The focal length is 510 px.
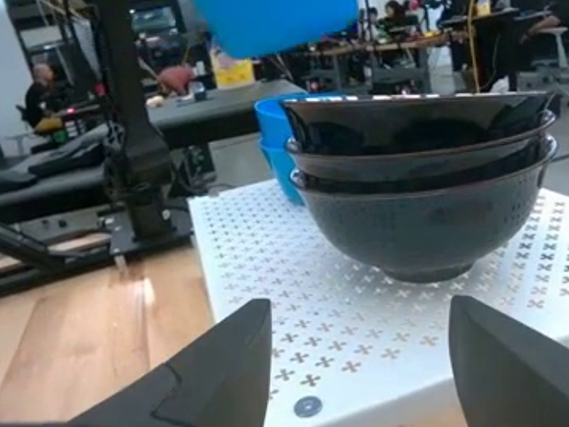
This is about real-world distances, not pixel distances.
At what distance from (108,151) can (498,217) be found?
0.62 meters

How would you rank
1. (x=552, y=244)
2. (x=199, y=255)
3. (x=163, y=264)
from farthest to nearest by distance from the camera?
(x=163, y=264), (x=199, y=255), (x=552, y=244)

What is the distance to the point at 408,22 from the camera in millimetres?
4015

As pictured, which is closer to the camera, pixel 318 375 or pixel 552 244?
pixel 318 375

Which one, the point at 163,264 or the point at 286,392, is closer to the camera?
the point at 286,392

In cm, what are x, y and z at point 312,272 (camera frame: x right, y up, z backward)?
(1.5, -3.2, -27.3)

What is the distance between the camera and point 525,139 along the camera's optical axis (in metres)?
0.18

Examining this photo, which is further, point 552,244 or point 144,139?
point 144,139

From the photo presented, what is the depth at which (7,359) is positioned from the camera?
1.787 ft

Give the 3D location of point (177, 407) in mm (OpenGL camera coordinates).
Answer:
(-13, -23, -61)

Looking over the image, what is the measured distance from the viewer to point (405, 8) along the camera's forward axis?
3.99 metres

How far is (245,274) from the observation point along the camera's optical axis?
11.35 inches

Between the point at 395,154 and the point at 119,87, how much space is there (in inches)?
22.12

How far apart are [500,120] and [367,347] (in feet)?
0.32

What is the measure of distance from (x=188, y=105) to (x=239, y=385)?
121.9cm

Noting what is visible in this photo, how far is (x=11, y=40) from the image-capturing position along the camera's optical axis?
4.14 m

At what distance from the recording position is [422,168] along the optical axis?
0.18 m

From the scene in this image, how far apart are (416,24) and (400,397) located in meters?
4.27

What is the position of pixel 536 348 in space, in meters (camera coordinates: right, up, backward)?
(0.039, -0.021, -0.076)

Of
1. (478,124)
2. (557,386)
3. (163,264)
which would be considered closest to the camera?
(557,386)

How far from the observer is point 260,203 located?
16.24 inches

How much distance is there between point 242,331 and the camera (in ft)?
0.28

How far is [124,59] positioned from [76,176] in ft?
1.68
